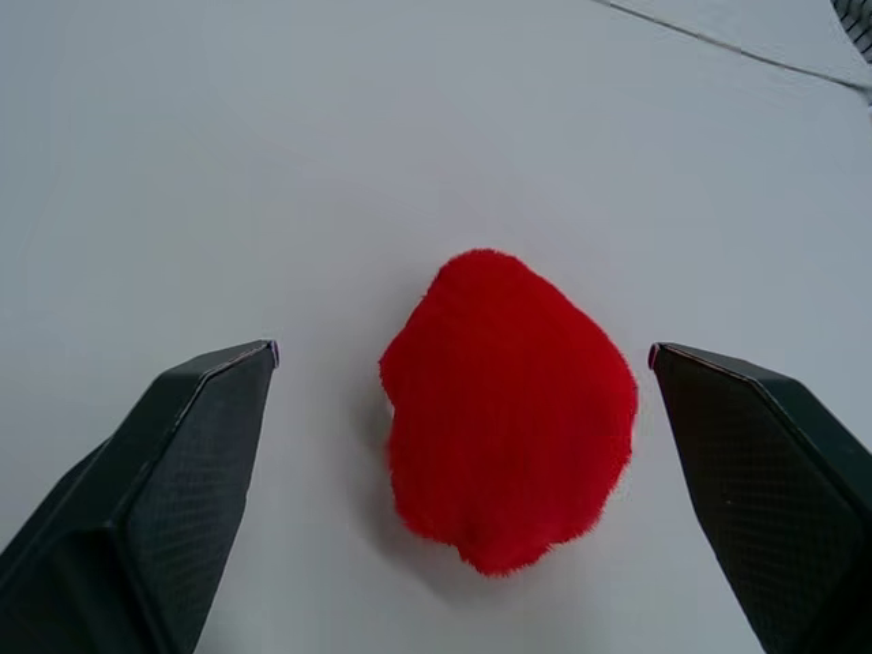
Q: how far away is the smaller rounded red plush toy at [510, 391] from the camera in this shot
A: Depth: 11.9 centimeters.
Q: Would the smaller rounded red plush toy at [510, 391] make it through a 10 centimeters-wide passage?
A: Yes.
